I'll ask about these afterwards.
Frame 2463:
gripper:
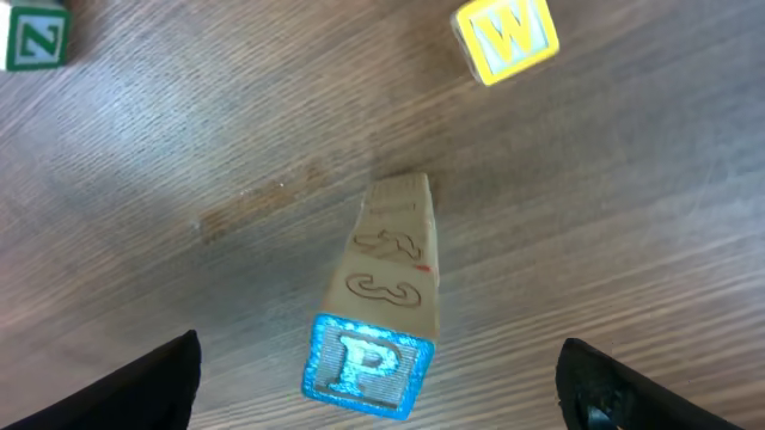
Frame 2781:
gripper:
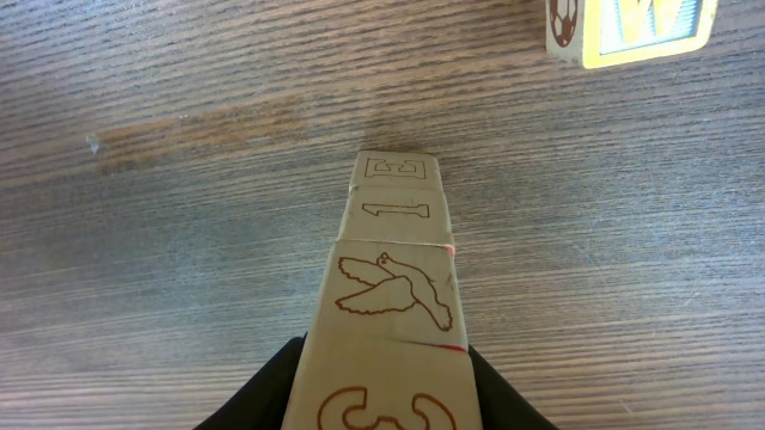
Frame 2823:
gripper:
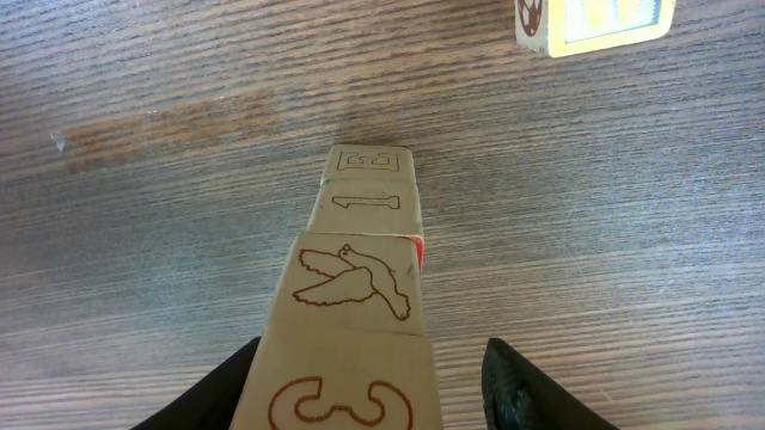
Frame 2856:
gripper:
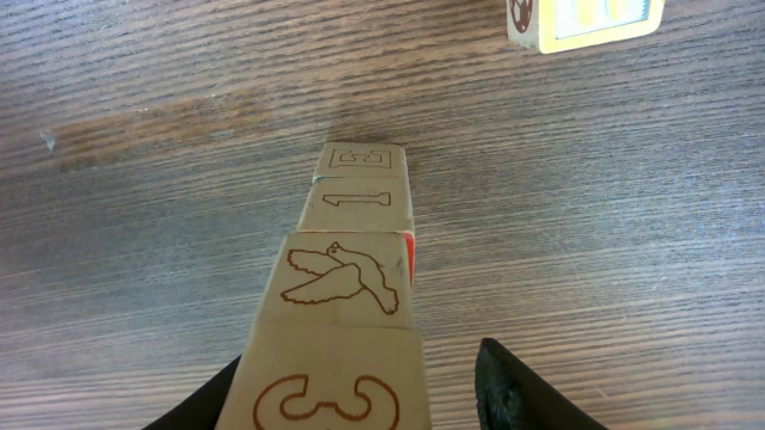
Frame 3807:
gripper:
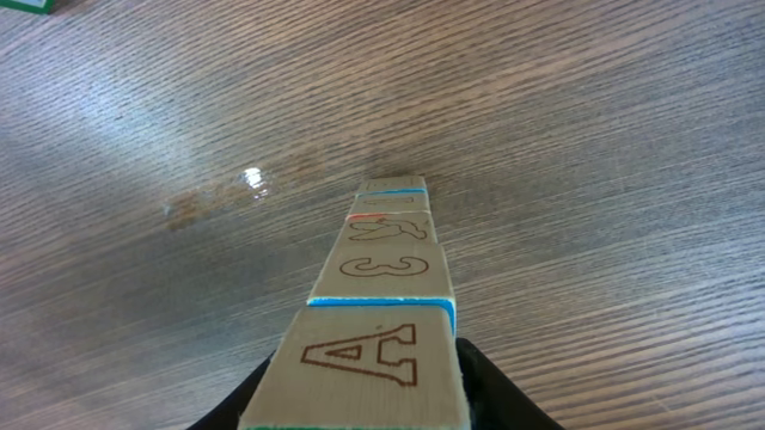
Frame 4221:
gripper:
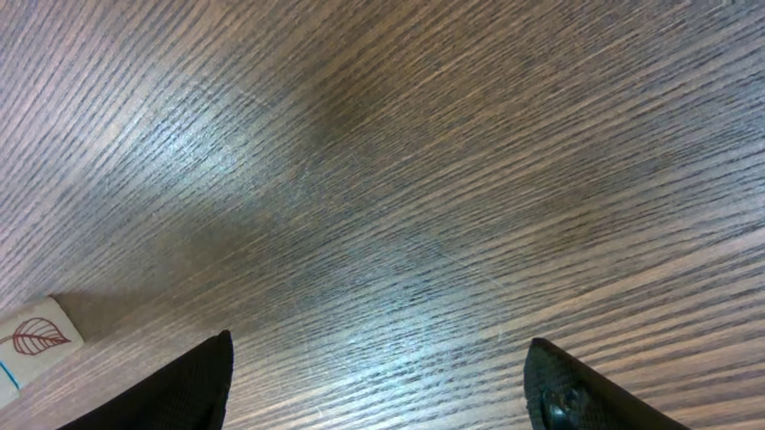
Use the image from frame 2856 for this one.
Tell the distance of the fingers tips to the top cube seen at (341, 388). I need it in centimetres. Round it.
Around 4 cm to the top cube seen at (341, 388).
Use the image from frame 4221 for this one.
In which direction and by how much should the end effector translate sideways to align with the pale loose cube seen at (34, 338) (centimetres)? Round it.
About 16 cm to the left.
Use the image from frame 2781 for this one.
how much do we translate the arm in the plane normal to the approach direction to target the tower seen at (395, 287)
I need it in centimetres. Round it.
Roughly 0 cm to the right and 2 cm up.
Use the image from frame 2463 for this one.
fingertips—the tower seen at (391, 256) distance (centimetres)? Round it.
The fingertips are 4 cm from the tower seen at (391, 256).
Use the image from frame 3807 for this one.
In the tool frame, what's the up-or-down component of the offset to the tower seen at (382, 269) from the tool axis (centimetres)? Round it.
2 cm up relative to the gripper axis.
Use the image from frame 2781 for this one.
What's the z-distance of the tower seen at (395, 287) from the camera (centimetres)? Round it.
Looks like 8 cm.
